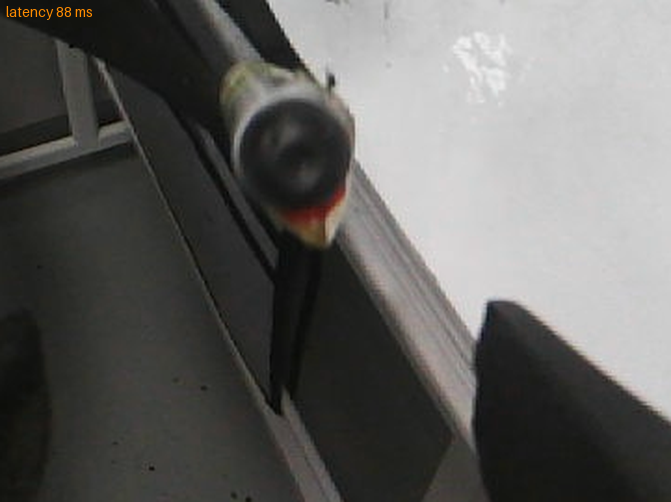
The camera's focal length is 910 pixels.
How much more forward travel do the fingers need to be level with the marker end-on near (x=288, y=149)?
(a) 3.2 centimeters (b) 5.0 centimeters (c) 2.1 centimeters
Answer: b
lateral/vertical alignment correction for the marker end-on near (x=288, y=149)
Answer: right by 0.4 centimeters; up by 1.1 centimeters
